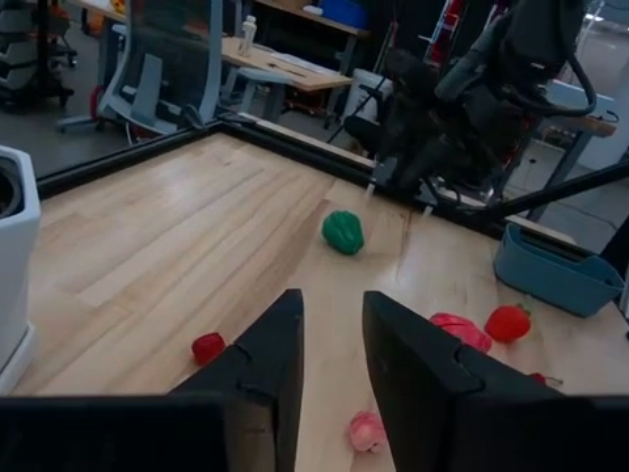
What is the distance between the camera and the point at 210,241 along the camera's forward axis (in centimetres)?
47.6

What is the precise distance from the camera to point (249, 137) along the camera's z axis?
814 mm

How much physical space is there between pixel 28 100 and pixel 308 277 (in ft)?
10.137

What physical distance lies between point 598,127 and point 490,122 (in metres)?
2.116

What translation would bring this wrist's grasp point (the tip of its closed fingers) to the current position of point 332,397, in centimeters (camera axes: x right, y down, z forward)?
(0.9, 10.9, 22.7)

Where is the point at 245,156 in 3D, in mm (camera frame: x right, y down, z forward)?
(-122, -139, 742)

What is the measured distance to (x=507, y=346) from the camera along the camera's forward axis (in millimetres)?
477

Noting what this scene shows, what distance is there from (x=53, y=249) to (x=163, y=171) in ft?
0.790

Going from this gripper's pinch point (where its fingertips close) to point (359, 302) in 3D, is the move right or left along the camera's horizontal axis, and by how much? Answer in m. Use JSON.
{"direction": "right", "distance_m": 0.043}

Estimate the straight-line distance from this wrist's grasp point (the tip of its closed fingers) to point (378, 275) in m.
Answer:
0.422

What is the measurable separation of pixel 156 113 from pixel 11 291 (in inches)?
65.66

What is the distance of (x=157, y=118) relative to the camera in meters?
1.721

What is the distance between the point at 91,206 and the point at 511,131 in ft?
1.547

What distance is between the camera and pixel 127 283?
1.236ft

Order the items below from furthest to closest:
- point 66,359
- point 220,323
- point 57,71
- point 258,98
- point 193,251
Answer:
point 57,71 > point 258,98 > point 193,251 > point 220,323 > point 66,359

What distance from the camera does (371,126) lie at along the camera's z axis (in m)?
3.146

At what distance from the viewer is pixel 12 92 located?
2.591 meters

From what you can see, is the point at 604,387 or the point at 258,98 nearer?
the point at 604,387

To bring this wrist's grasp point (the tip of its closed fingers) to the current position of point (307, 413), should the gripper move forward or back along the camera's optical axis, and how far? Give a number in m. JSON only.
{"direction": "forward", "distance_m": 0.206}

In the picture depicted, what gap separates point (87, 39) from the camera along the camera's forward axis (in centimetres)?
367.9

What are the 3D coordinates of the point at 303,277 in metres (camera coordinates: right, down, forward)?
(-0.013, 0.046, 0.472)

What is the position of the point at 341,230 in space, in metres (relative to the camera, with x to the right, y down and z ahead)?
(0.033, -0.007, 0.538)

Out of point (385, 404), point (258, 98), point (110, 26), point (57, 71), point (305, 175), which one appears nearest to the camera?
point (385, 404)

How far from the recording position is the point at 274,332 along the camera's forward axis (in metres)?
0.080

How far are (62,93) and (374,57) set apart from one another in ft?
9.232

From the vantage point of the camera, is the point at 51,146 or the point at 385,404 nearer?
the point at 385,404

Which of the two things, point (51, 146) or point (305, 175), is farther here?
point (51, 146)
